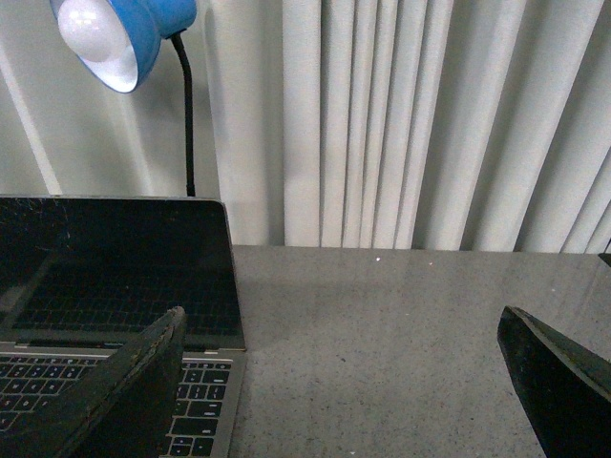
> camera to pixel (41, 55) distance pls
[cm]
49.8 cm
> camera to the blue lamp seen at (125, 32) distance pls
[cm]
34.7 cm
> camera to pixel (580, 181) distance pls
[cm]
55.5 cm
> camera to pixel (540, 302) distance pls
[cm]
52.3 cm
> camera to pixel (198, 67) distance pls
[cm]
51.0 cm
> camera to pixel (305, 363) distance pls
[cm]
43.2 cm
